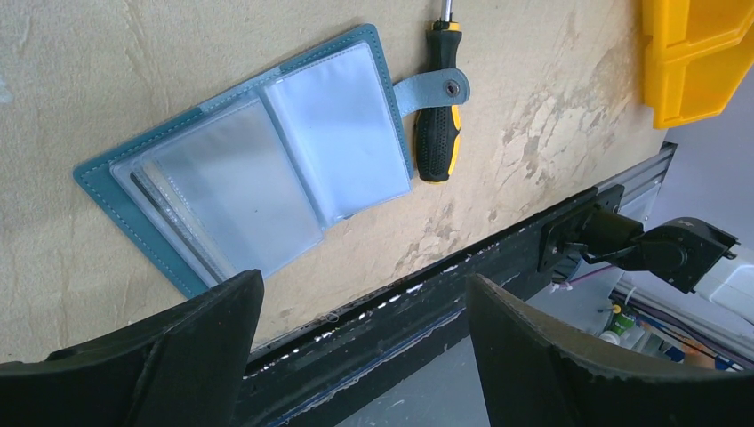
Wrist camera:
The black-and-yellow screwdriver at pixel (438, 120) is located 14 cm from the end effector's fingertips.
